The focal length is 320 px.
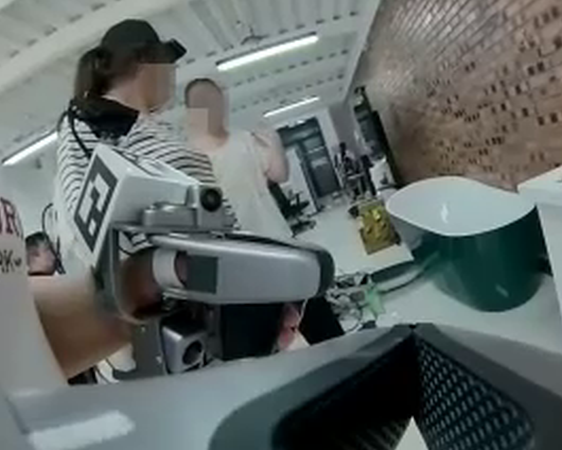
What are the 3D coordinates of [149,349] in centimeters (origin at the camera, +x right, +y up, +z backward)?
(-9.2, -8.3, -22.9)

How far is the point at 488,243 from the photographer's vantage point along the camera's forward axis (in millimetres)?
1342

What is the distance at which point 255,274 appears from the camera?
0.614 ft

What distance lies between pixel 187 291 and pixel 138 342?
0.068 metres

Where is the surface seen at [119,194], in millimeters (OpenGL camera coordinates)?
(-104, 17, -215)

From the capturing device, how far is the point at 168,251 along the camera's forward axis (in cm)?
21.1

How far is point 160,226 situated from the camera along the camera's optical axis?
22.4 cm

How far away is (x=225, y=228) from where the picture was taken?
267mm

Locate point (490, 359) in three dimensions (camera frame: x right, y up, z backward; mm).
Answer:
(51, -38, -70)

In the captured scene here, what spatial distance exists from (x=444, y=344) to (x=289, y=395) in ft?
0.154

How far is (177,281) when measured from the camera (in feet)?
0.674

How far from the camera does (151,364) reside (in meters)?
0.230

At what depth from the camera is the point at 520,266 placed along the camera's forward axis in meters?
1.302

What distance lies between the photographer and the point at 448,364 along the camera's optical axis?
0.079 m
